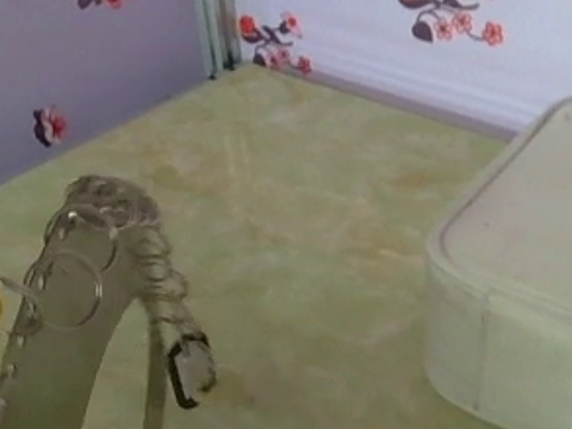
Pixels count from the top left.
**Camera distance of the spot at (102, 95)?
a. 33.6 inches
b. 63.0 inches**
a

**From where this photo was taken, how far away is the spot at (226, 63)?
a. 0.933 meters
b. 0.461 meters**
a

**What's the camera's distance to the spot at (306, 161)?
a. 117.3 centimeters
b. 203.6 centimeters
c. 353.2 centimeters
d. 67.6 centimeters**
d

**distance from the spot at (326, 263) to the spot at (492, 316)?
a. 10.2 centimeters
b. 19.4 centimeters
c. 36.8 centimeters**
b

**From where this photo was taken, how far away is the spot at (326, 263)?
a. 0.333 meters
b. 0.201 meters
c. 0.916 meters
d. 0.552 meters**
d

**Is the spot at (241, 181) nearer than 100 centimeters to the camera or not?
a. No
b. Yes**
b

